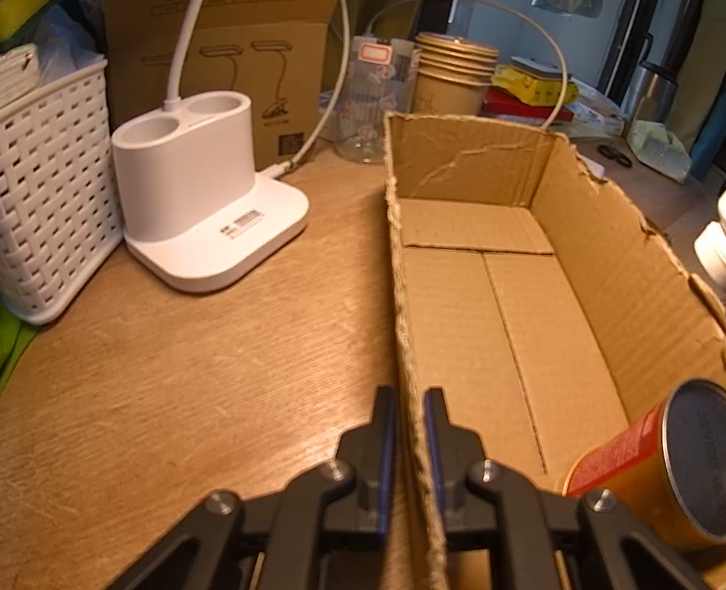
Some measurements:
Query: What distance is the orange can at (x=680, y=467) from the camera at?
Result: About 6.2cm
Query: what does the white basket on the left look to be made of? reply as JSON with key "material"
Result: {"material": "plastic"}
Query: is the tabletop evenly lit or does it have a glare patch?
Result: some glare, unevenly lit
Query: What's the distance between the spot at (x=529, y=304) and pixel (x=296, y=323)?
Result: About 12.4cm
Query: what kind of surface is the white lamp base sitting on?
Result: brown wood-look tabletop
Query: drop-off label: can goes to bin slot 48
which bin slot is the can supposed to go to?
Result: slot 48
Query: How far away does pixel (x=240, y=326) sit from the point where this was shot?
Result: About 16.9cm
